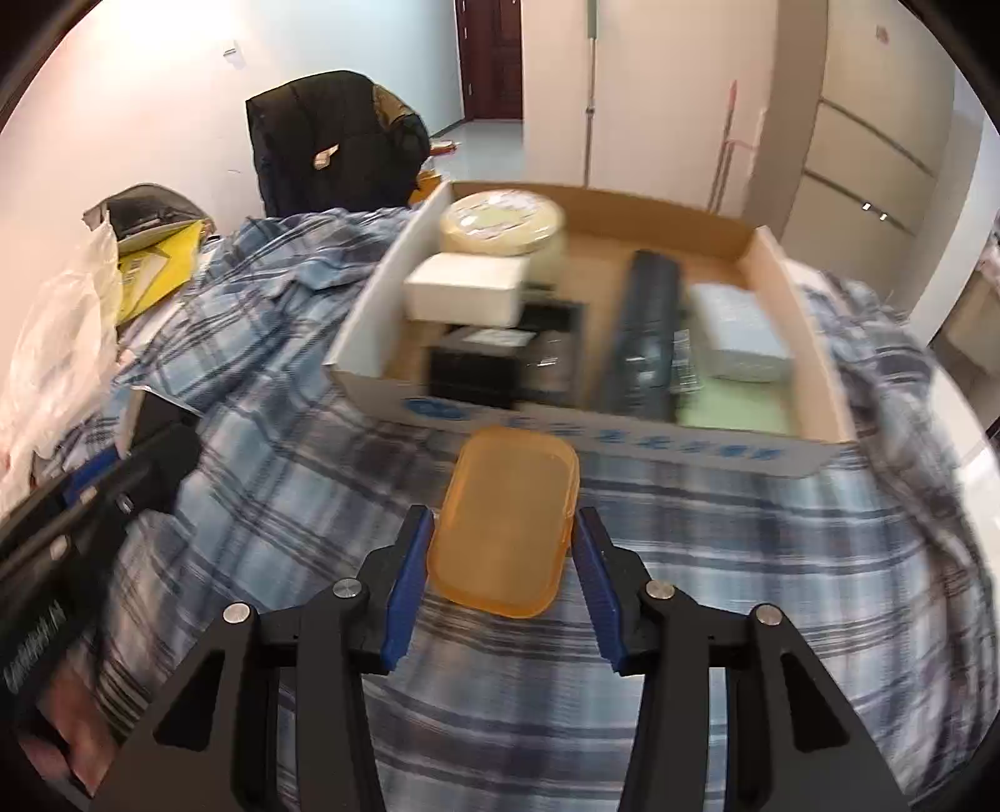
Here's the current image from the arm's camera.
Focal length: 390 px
The distance from the camera to the orange container is 110 mm.
The estimated width of the orange container is 40 mm.
In camera coordinates, the cardboard box has a depth of 188 mm.
The distance of the cardboard box at pixel (376, 353) from the orange container at pixel (505, 525) is about 120 mm.
